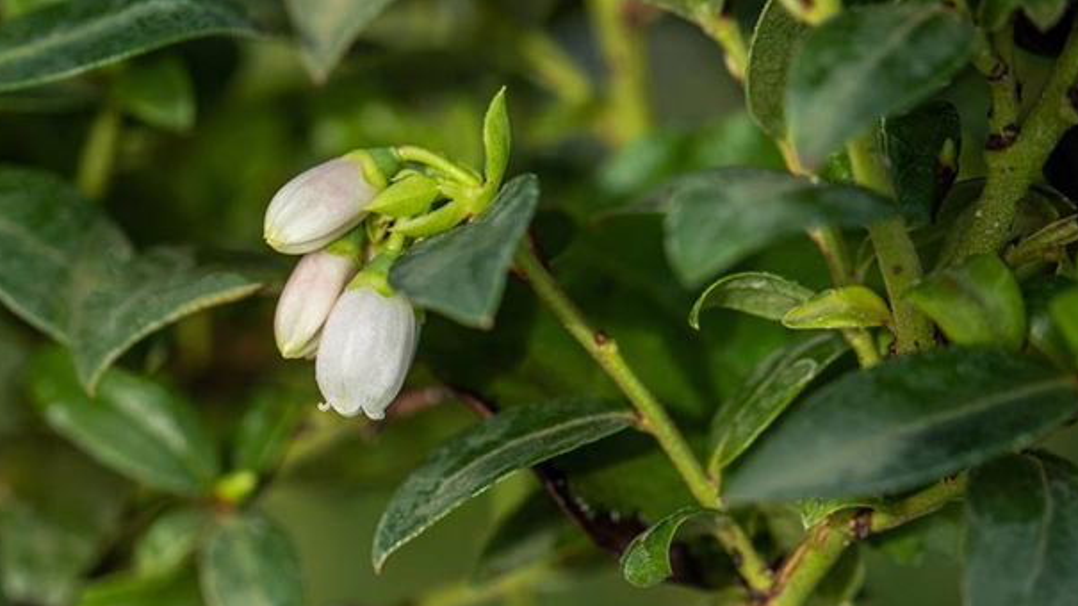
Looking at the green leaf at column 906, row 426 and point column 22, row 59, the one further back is point column 22, row 59.
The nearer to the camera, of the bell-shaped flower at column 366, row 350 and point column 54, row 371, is the bell-shaped flower at column 366, row 350.
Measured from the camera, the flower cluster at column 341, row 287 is 19 cm away.
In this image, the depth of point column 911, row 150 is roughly 19 cm.
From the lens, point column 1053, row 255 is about 19 cm away.
